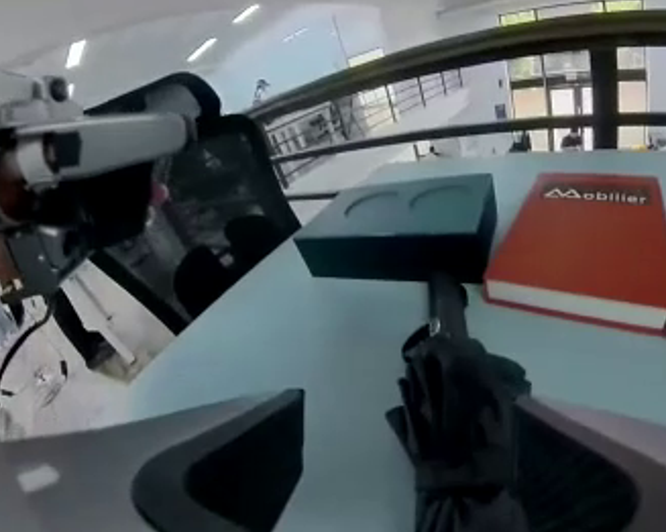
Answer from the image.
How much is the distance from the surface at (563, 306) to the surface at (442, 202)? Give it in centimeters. 18.2
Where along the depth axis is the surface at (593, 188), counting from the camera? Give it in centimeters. 28.9
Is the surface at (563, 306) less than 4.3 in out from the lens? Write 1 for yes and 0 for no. 0
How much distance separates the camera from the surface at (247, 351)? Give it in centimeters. 36.6
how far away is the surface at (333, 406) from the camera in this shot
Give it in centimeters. 25.6
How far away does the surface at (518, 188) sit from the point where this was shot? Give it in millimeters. 432
